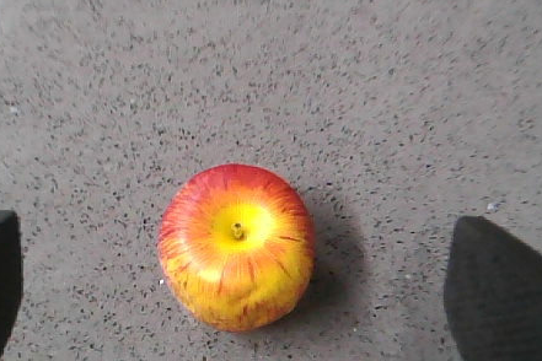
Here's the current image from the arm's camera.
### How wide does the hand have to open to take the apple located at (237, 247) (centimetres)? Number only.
6.9

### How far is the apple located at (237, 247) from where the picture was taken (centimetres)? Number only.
26.1

